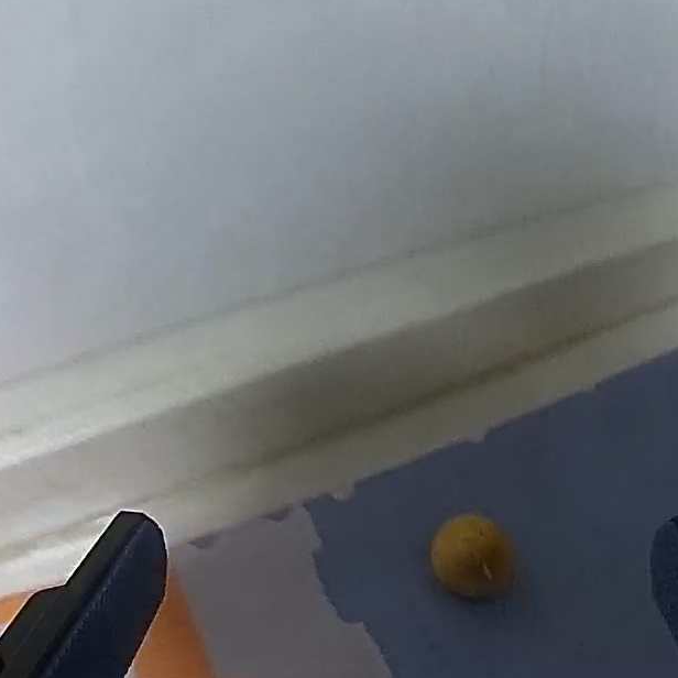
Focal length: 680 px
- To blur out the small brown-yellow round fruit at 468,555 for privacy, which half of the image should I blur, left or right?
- right
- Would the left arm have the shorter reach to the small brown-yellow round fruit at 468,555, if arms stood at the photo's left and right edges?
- no
